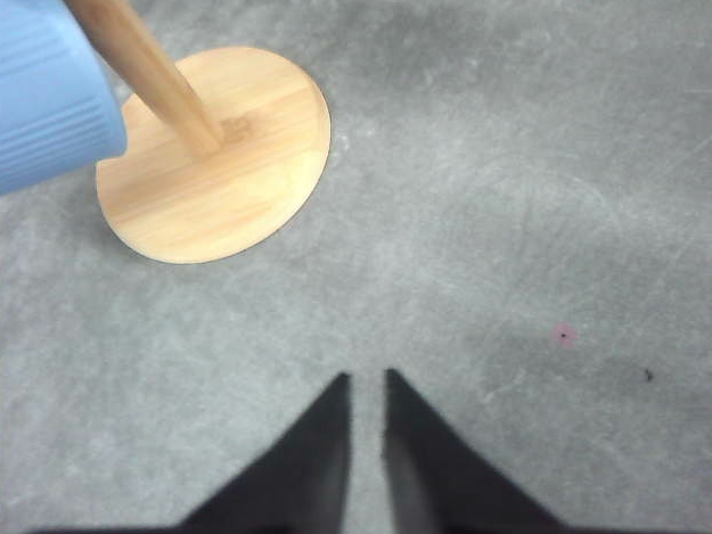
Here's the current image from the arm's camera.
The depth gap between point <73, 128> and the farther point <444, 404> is 5.4 centimeters.
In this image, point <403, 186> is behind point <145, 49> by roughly 5.0 centimeters.
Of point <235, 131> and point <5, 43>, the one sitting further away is point <235, 131>.
